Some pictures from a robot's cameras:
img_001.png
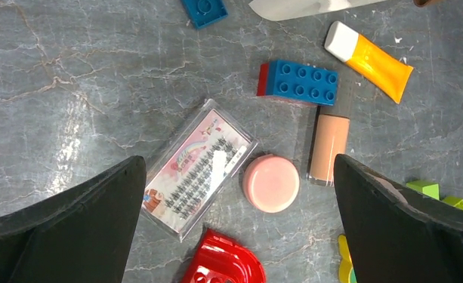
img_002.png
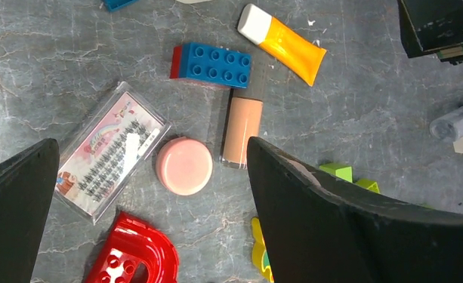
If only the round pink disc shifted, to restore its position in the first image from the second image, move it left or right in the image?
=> Right
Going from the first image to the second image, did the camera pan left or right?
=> Right
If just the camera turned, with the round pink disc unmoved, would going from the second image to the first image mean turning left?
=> Yes
